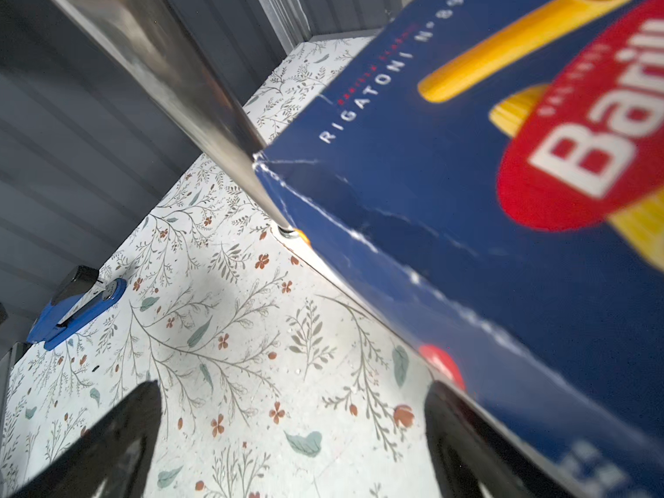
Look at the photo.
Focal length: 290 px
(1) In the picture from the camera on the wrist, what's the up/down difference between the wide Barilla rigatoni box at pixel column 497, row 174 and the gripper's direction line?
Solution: Up 67 mm.
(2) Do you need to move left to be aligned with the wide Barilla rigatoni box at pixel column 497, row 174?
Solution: No.
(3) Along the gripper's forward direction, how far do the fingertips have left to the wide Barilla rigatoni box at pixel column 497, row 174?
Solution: Approx. 6 mm.
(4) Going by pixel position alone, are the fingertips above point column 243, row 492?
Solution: Yes.
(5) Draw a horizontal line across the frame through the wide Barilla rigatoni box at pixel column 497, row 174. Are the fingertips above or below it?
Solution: Below.
